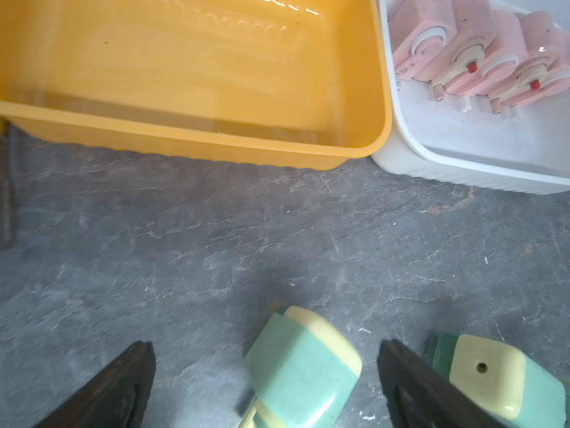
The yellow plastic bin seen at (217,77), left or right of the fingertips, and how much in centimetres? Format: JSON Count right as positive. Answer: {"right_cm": -5.3}
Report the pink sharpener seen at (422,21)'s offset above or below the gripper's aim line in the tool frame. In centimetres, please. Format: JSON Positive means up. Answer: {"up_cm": 14.5}
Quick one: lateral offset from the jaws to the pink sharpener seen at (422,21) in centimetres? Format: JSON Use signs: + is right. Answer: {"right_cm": 17.8}
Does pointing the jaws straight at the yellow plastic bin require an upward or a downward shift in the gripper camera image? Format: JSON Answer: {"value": "up"}
